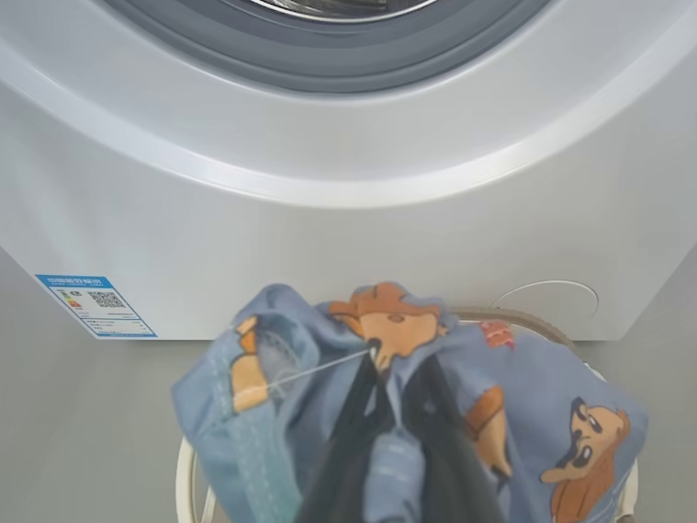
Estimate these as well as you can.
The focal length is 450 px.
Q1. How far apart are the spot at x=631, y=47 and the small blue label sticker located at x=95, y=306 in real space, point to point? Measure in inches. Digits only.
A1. 18.4

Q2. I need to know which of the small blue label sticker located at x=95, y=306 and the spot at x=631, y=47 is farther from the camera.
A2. small blue label sticker located at x=95, y=306

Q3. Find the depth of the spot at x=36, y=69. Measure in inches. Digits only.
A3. 10.8

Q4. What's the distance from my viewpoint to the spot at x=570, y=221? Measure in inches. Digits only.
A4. 12.5

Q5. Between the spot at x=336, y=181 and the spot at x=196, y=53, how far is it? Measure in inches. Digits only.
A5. 4.5

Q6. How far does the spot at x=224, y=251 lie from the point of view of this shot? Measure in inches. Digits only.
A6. 14.6

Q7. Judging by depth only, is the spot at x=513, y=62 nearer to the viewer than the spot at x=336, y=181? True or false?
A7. true

